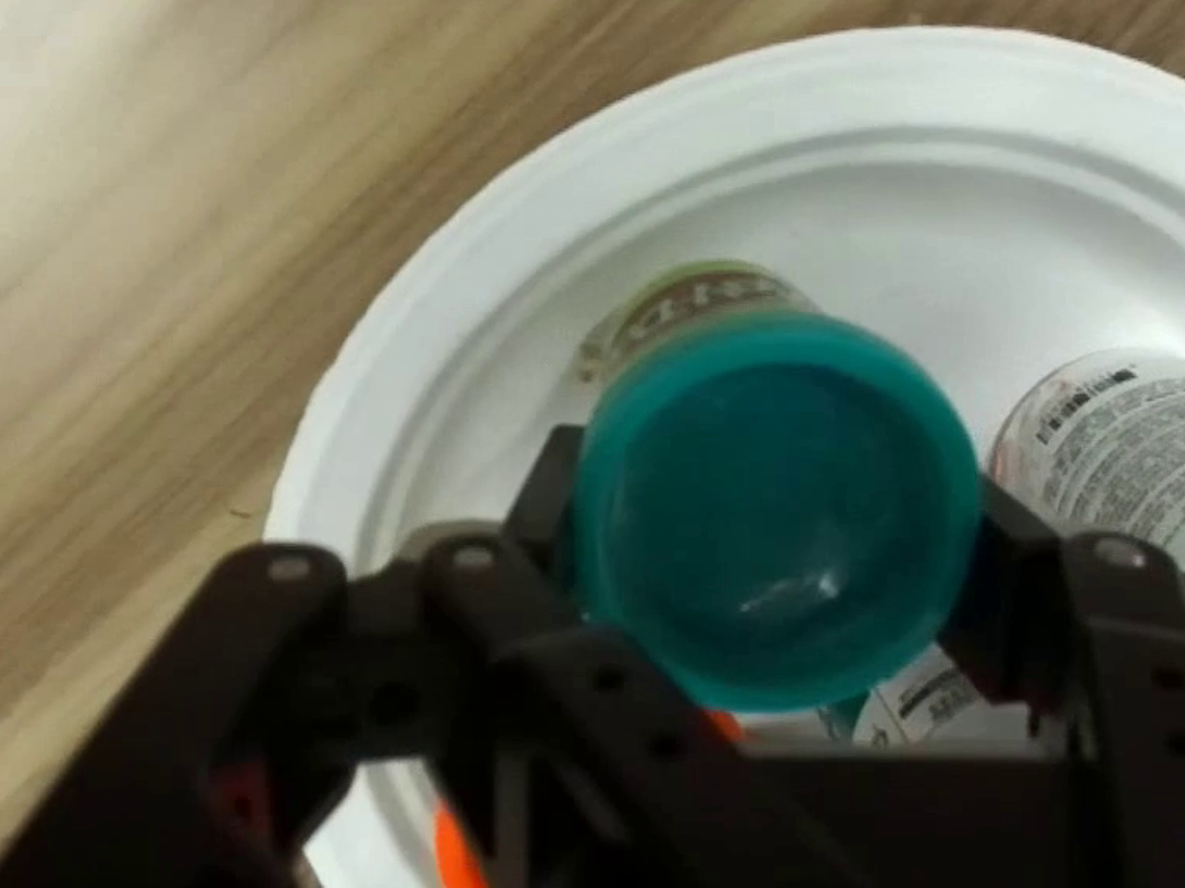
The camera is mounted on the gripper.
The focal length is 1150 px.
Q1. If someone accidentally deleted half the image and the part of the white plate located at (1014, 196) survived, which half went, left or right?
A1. left

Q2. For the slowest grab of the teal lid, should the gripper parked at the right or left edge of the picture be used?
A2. left

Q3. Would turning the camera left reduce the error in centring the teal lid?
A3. no

